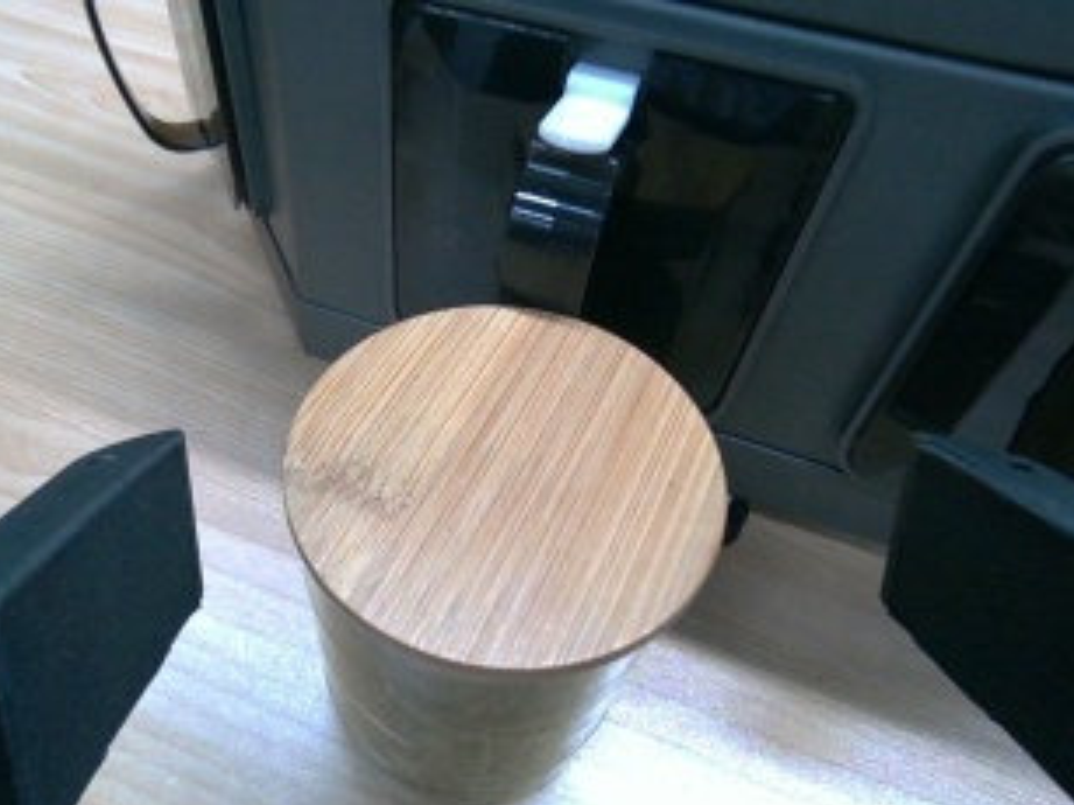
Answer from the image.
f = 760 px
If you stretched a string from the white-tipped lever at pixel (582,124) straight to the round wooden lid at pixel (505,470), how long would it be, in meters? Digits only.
0.058
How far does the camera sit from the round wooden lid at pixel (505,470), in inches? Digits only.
4.5
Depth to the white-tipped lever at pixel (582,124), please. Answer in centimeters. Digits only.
12.4
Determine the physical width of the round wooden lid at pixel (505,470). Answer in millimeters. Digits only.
66
